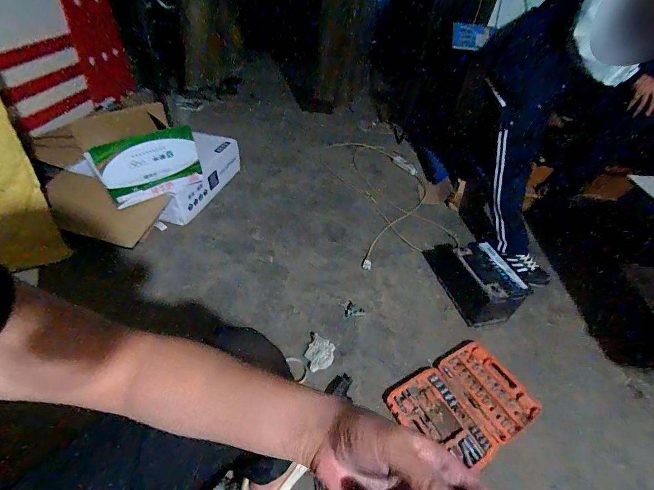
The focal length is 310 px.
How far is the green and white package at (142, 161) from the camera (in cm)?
121.9
